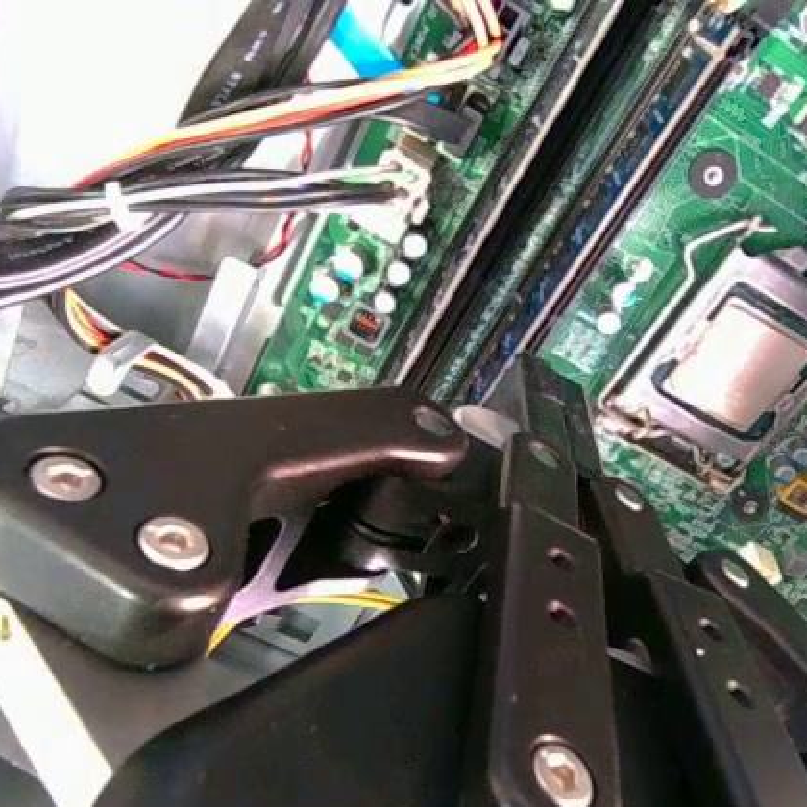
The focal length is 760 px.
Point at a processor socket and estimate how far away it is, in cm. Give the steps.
Position in the image: (740, 350)
Opposite edges: (651, 450), (806, 274)
Apparent span = √((806 − 651)² + (450 − 274)²) = 235 px
Physical span ≈ 6.6 cm
Distance from the camera = focal length × physical span / apparent span = 760 × 6.6 / 235 = 21.3 cm
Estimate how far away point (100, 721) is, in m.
0.067
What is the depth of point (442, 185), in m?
0.193
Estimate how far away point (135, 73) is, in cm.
20.3
